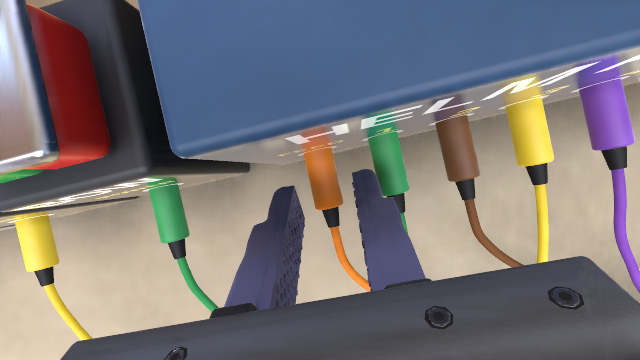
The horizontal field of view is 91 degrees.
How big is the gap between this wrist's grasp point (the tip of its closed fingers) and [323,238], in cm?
7.0

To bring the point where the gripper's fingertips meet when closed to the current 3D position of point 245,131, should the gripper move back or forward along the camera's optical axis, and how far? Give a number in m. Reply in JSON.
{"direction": "back", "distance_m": 0.067}

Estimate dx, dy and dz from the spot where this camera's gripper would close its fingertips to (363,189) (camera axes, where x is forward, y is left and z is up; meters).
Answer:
(-0.025, -0.014, 0.004)

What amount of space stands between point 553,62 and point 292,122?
6.6 cm

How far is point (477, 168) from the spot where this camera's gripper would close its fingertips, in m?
0.07

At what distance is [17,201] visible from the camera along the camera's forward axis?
11.7cm

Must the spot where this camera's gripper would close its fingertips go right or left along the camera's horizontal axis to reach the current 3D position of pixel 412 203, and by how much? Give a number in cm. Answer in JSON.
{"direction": "right", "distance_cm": 5.7}

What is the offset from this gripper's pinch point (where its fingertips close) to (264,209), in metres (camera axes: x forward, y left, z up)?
(0.066, 0.042, -0.013)

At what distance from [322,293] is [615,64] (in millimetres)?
188

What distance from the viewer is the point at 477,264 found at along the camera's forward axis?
0.668ft

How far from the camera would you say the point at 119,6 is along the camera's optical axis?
0.374ft

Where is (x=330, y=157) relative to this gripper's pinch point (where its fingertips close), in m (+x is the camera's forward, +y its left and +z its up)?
(0.006, -0.002, 0.019)

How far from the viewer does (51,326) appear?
0.24m

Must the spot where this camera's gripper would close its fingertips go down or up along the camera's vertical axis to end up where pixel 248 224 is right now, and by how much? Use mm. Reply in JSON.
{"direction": "down", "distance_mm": 24}

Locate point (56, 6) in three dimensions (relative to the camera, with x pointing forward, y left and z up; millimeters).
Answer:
(112, 94, 62)

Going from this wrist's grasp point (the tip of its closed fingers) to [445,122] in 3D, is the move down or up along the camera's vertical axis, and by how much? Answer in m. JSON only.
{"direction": "up", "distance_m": 0.035}

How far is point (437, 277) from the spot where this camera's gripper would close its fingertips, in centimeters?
10.8

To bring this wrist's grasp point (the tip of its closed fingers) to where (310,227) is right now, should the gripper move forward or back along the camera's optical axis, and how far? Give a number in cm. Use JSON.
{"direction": "forward", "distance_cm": 6.3}

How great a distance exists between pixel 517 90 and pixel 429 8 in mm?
48

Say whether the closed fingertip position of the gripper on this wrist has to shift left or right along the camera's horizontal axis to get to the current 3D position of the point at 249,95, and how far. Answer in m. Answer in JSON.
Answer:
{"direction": "left", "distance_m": 0.023}
